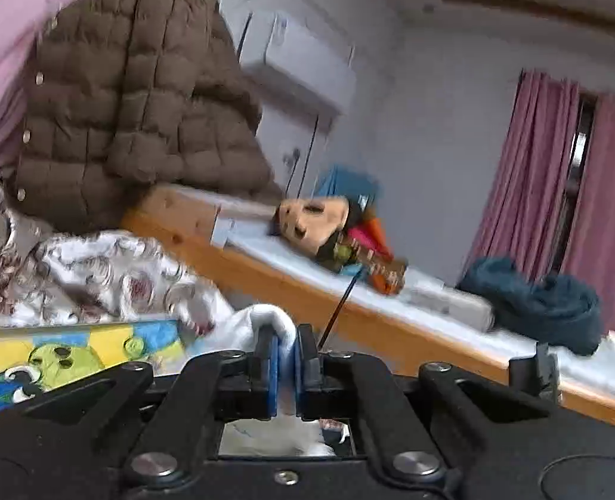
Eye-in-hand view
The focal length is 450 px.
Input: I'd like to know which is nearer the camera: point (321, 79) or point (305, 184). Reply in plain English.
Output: Point (321, 79), I think.
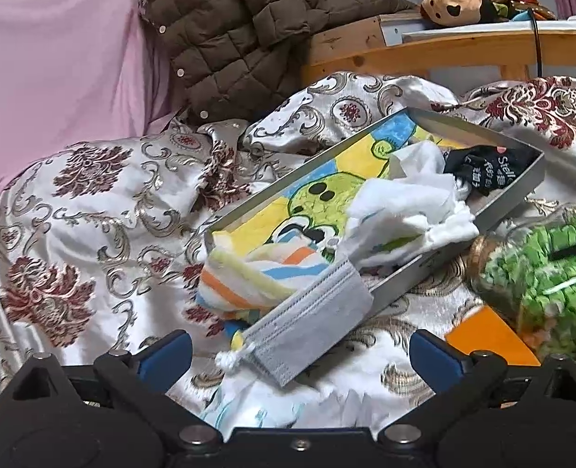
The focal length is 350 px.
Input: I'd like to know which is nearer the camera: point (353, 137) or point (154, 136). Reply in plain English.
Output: Point (353, 137), I think.
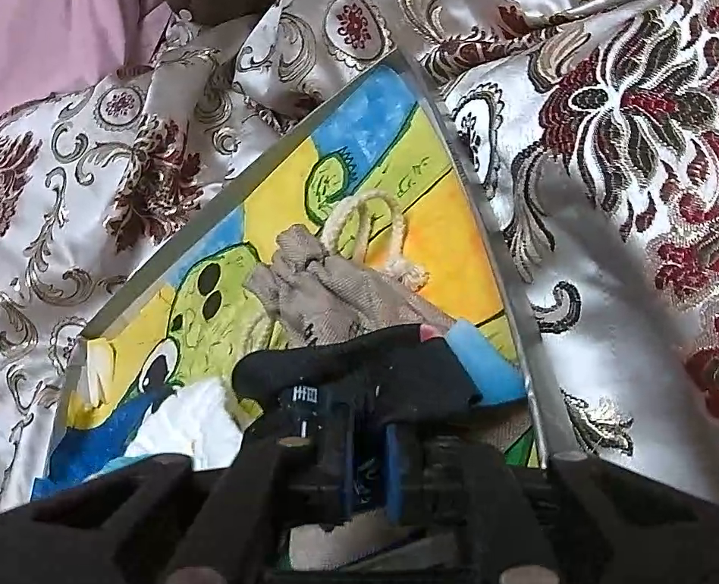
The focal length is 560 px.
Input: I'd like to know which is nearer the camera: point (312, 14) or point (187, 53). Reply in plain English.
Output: Point (312, 14), I think.
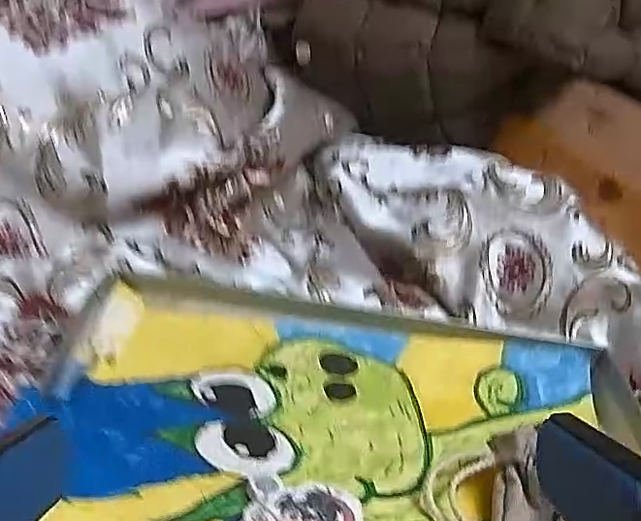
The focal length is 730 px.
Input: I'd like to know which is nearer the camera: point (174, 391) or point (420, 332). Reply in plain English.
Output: Point (174, 391), I think.
